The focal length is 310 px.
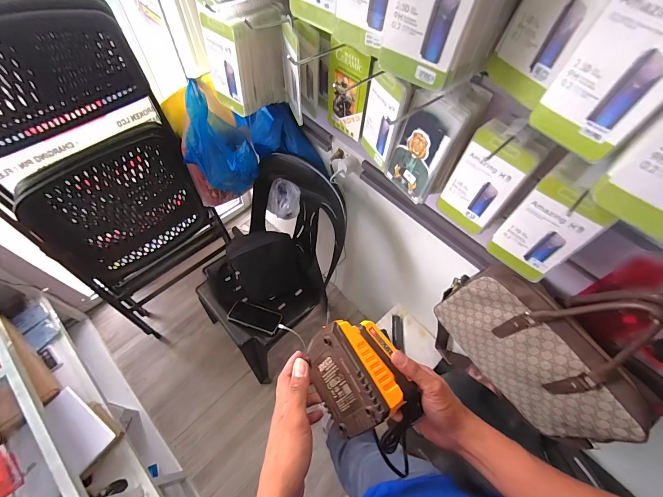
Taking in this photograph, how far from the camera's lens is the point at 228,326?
1.011 metres

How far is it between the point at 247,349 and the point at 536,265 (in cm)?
84.0

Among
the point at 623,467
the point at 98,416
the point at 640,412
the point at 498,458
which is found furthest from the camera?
the point at 98,416

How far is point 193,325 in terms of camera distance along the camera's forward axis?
1.406 m

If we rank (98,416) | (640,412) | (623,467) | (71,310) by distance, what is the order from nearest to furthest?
(640,412) < (623,467) < (98,416) < (71,310)

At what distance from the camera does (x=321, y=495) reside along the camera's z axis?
3.554ft

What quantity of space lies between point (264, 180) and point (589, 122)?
2.782ft

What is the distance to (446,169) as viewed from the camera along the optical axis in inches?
20.64

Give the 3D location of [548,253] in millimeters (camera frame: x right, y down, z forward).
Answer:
(313, 7, 447)

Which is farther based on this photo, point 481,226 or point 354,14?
point 481,226

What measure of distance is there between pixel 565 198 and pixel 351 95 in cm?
38.3

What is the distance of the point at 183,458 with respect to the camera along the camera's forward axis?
3.713 ft

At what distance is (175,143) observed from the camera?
1031mm

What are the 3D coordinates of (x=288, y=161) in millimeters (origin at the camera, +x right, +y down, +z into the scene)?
(-128, -260, 925)

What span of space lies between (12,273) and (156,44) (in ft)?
3.141

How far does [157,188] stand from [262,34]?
69.1cm

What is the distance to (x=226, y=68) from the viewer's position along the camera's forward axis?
600 millimetres

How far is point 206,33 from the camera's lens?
57.1 cm

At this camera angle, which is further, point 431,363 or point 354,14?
point 431,363

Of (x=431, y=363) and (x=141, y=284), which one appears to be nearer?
(x=431, y=363)

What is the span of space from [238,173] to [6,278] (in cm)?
86.6

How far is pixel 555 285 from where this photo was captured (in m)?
0.575

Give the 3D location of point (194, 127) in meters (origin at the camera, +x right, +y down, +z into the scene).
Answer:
(-0.365, -0.322, 0.827)
